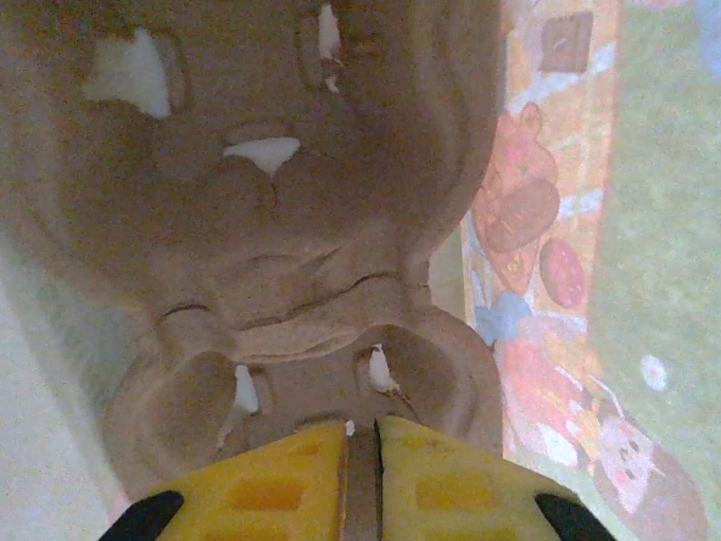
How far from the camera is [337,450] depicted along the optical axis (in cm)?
7.8

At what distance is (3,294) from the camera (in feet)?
0.49

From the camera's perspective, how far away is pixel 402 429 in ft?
0.27

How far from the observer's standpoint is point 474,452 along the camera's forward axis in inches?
2.94

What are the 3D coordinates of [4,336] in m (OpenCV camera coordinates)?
(-0.117, 0.022, 0.155)

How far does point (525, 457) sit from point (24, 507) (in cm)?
20.8

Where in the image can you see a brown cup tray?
[274, 215]

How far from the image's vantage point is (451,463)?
72 millimetres

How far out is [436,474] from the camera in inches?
2.78

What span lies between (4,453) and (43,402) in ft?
0.08

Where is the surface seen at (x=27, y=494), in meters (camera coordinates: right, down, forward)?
(-0.123, 0.083, 0.175)

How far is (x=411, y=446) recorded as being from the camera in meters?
0.08

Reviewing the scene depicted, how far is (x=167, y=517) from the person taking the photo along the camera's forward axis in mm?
59

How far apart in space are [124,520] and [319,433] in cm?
3.3
